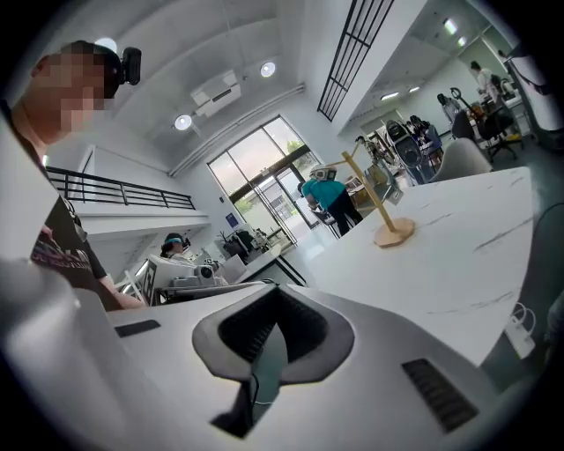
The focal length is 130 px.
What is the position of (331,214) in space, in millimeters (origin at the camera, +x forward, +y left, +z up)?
(2037, -838, 108)

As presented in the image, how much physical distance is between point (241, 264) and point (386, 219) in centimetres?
156.6

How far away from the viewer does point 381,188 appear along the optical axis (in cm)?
334.3

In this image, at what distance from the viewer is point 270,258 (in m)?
1.491

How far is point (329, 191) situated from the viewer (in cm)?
187.6

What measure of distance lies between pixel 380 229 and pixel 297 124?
510.9cm

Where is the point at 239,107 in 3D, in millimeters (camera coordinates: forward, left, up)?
(3705, 1388, 3952)

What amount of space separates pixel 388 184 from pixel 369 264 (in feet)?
13.913

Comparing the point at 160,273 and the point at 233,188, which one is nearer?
the point at 160,273

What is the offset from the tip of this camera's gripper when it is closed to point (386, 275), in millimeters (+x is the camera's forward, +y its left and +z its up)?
(178, -293, -91)

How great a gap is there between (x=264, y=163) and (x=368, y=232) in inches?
178.78

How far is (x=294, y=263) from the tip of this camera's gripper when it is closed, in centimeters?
318.0

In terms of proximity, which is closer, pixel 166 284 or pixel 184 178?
pixel 166 284

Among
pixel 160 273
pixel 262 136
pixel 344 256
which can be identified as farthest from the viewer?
pixel 262 136

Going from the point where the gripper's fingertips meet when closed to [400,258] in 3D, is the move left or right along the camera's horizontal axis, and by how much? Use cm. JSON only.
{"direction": "right", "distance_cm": 34.9}

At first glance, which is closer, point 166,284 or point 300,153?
point 166,284

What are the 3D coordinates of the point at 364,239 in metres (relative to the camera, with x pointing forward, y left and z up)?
(0.517, -0.369, -0.078)

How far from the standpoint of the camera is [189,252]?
4273mm

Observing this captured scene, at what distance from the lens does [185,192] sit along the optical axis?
4323 mm

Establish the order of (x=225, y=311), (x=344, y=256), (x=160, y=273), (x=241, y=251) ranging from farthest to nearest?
(x=241, y=251) → (x=344, y=256) → (x=160, y=273) → (x=225, y=311)

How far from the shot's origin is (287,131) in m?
4.384

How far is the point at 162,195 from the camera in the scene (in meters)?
3.087

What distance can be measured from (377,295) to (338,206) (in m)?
1.852

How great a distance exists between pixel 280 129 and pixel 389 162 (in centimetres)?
382.6

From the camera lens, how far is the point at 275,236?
4566mm

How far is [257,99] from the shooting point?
3713mm

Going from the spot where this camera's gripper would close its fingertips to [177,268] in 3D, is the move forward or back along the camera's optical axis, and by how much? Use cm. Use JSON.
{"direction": "forward", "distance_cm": 4.7}
